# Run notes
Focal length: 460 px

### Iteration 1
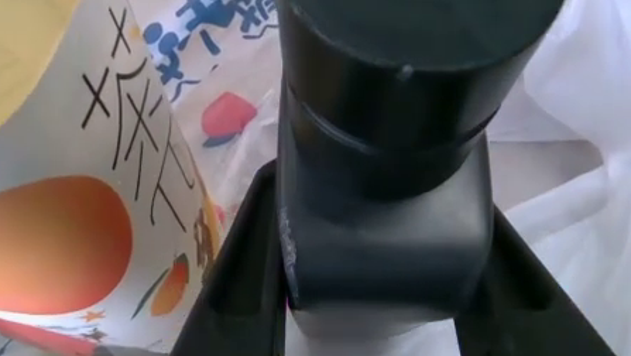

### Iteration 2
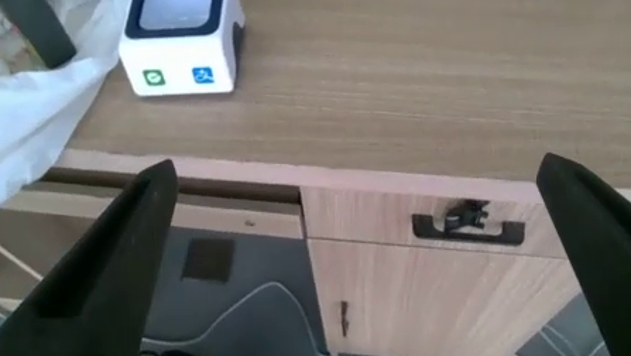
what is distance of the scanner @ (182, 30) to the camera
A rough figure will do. Close to 0.41 meters.
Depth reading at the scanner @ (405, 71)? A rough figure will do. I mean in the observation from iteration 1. Roughly 0.05 meters from the viewpoint.
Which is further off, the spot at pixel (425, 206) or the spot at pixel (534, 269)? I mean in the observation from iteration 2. the spot at pixel (534, 269)
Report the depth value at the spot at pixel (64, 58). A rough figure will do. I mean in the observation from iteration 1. The depth is 0.06 meters.
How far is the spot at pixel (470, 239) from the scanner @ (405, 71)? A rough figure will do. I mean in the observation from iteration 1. roughly 0.04 meters
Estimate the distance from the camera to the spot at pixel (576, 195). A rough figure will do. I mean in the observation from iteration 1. That's 0.17 meters.
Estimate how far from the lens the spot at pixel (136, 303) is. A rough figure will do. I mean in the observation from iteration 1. Depth: 0.11 meters.
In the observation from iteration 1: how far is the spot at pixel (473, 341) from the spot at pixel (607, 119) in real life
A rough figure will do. 0.14 meters or so.
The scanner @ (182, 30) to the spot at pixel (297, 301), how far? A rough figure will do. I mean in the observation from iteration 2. About 0.76 meters apart.
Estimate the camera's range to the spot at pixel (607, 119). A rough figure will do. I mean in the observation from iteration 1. 0.18 meters, roughly.
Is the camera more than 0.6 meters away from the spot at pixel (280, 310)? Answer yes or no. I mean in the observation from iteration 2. Yes.
